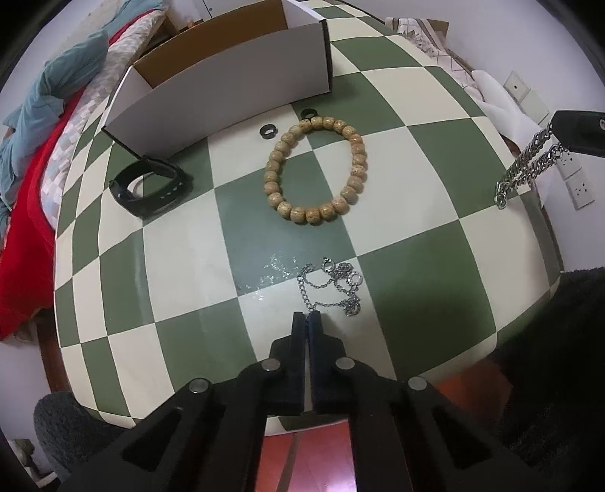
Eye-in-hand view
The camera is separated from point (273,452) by 47.0 centimeters.
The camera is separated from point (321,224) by 14.1 centimeters.
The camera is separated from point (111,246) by 16.7 centimeters.
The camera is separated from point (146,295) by 15.1 centimeters.
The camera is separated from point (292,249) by 14.1 centimeters.
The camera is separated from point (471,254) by 12.4 centimeters.
